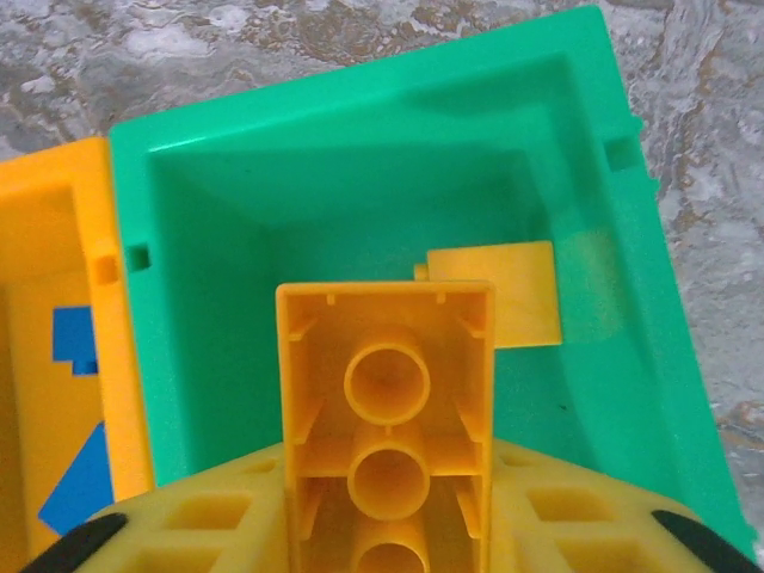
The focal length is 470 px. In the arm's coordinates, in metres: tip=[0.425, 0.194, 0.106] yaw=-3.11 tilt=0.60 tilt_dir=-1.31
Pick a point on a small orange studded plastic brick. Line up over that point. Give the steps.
Small orange studded plastic brick: at (388, 361)
Where the gripper would land: (388, 463)
Error right in the picture ≈ 0.003 m
Error up in the picture ≈ 0.020 m
Picture right, in the arm's axes = (cos(yaw), sin(yaw)) = (cos(-3.11), sin(-3.11)) = (-1.000, -0.032)
Picture up, in the arm's axes = (-sin(yaw), cos(yaw)) = (0.032, -1.000)
Move = error right · picture right + error up · picture up = 0.003 · (-1.000, -0.032) + 0.020 · (0.032, -1.000) = (-0.002, -0.020) m
Goal = tip + move = (0.425, 0.194) + (-0.002, -0.020) = (0.423, 0.174) m
Distance to move = √((-0.002)² + (-0.020)²) = 0.02010 m
Lined up to begin with (within 0.02 m)? 0.02010 ≥ 0.02, so no
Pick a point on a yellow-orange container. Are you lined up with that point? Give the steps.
Yellow-orange container: at (60, 245)
Where the gripper would land: (388, 463)
Error right in the picture ≈ -0.119 m
Error up in the picture ≈ 0.061 m
Picture right, in the arm's axes = (cos(yaw), sin(yaw)) = (cos(-3.11), sin(-3.11)) = (-1.000, -0.032)
Picture up, in the arm's axes = (-sin(yaw), cos(yaw)) = (0.032, -1.000)
Move = error right · picture right + error up · picture up = -0.119 · (-1.000, -0.032) + 0.061 · (0.032, -1.000) = (0.121, -0.057) m
Goal = tip + move = (0.425, 0.194) + (0.121, -0.057) = (0.546, 0.137) m
Distance to move = √(0.121² + (-0.057)²) = 0.134 m
Lined up (within 0.02 m)? 0.134 ≥ 0.02, so no
